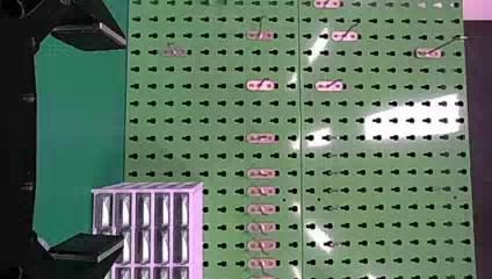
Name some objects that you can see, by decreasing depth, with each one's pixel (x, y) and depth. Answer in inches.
- green pegboard: [319, 142]; 28.0 in
- purple drawer cabinet: [160, 224]; 21.2 in

